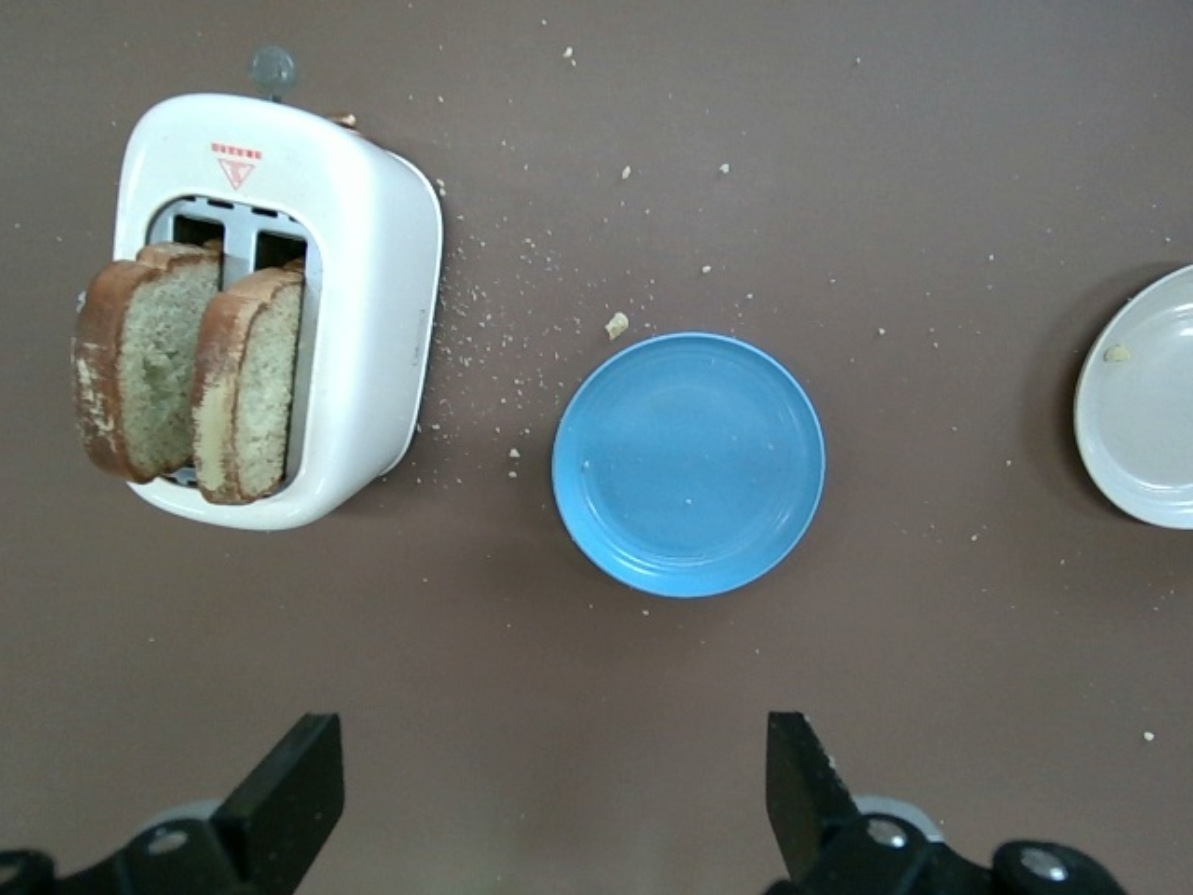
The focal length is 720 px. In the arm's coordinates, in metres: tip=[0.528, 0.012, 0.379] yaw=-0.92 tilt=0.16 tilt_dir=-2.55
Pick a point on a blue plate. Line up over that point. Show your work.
Blue plate: pixel (690, 446)
Where the gripper would land: (592, 413)
Offset right in the picture: about 0.072 m
Offset up in the picture: about -0.027 m
Picture right, in the arm's axes = (cos(yaw), sin(yaw)) = (cos(-0.92), sin(-0.92)) = (0.606, -0.796)
Picture up, in the arm's axes = (-sin(yaw), cos(yaw)) = (0.796, 0.606)
Move = offset right * picture right + offset up * picture up = 0.072 * (0.606, -0.796) + (-0.027) * (0.796, 0.606) = (0.022, -0.074) m
Target = tip + move = (0.528, 0.012) + (0.022, -0.074) = (0.550, -0.062) m
Distance to move = sqrt(0.022^2 + (-0.074)^2) = 0.077 m
Lined up already (within 0.02 m)? 0.077 >= 0.02, so no
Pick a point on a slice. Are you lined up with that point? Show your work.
Slice: pixel (142, 308)
Where the gripper would land: (592, 413)
Offset right in the picture: about -0.188 m
Offset up in the picture: about 0.089 m
Picture right, in the arm's axes = (cos(yaw), sin(yaw)) = (cos(-0.92), sin(-0.92)) = (0.606, -0.796)
Picture up, in the arm's axes = (-sin(yaw), cos(yaw)) = (0.796, 0.606)
Move = offset right * picture right + offset up * picture up = -0.188 * (0.606, -0.796) + 0.089 * (0.796, 0.606) = (-0.043, 0.204) m
Target = tip + move = (0.528, 0.012) + (-0.043, 0.204) = (0.485, 0.216) m
Distance to move = sqrt((-0.043)^2 + 0.204^2) = 0.208 m
Lined up (within 0.02 m)? 0.208 >= 0.02, so no
